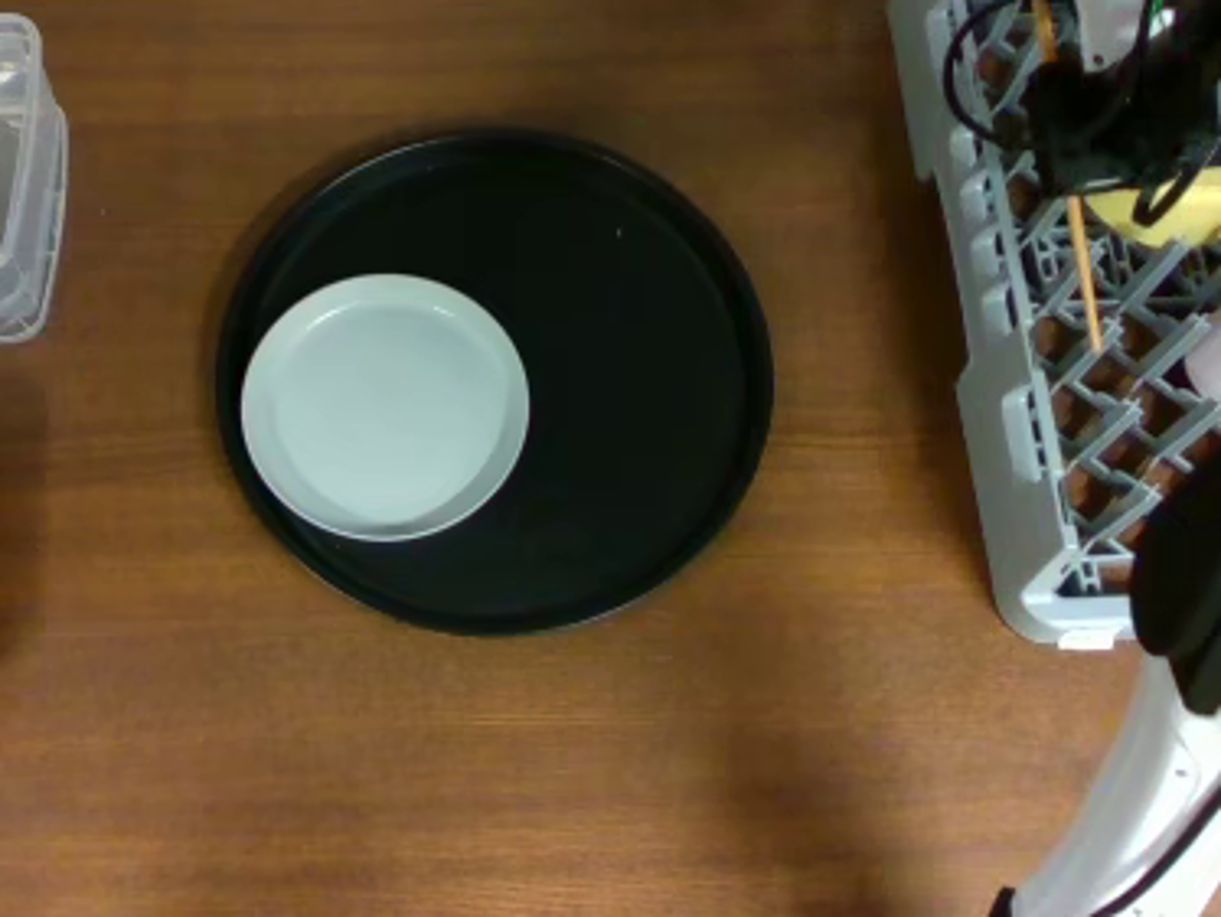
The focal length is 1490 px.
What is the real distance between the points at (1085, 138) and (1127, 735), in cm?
31.5
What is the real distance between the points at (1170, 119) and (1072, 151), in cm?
6.5
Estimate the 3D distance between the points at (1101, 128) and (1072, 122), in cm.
1.6
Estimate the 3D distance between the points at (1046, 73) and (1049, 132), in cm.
3.1
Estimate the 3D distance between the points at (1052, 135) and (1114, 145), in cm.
3.0
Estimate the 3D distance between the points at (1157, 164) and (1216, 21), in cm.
16.0
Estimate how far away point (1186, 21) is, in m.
0.62
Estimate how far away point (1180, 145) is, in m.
0.73
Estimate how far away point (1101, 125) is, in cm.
75.8
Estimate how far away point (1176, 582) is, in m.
0.55
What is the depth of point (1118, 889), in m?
0.62
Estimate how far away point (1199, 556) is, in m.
0.53
